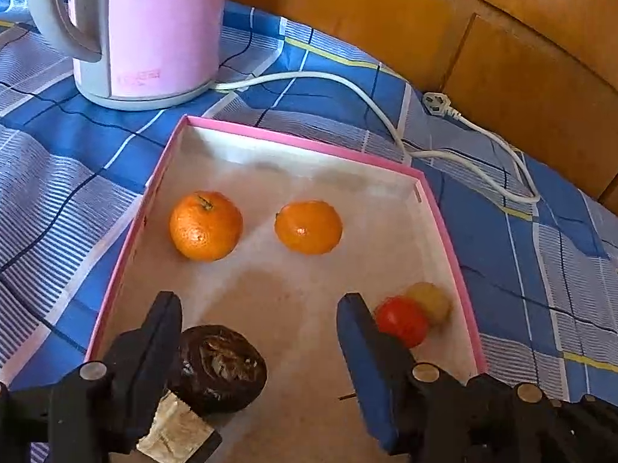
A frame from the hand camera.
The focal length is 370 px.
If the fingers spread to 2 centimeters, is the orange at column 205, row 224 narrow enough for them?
No
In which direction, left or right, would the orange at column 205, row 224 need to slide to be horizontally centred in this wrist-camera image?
Right
